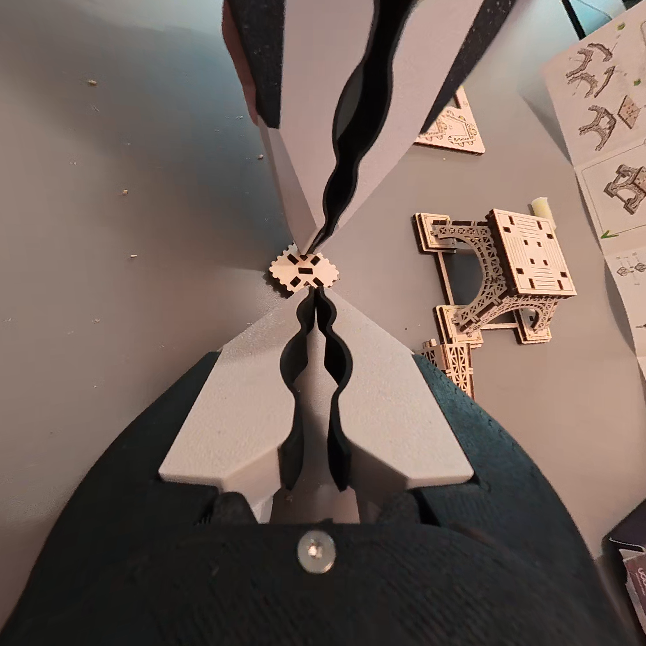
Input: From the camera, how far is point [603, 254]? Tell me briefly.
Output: The camera is separated from point [603, 254] by 271 mm.
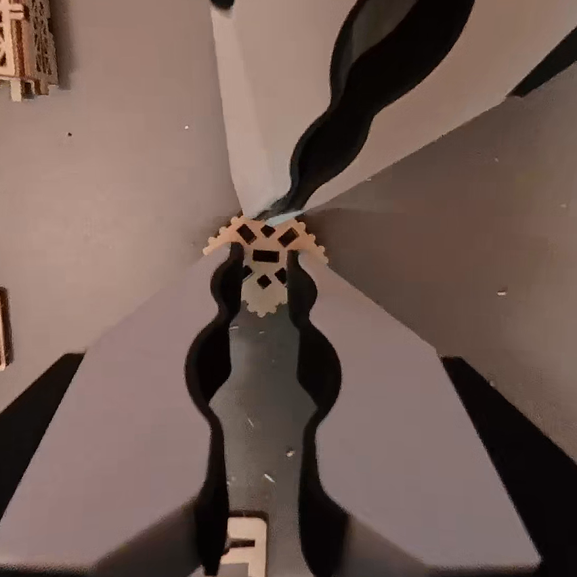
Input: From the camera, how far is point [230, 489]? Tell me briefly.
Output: The camera is separated from point [230, 489] by 185 mm.
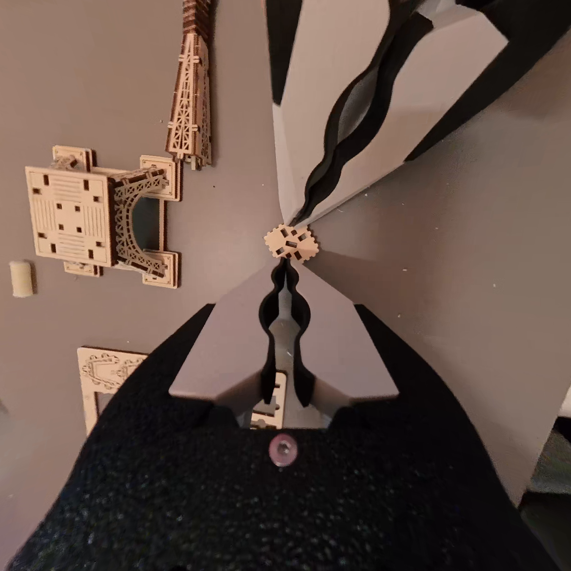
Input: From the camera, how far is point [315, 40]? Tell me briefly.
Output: The camera is separated from point [315, 40] by 72 mm.
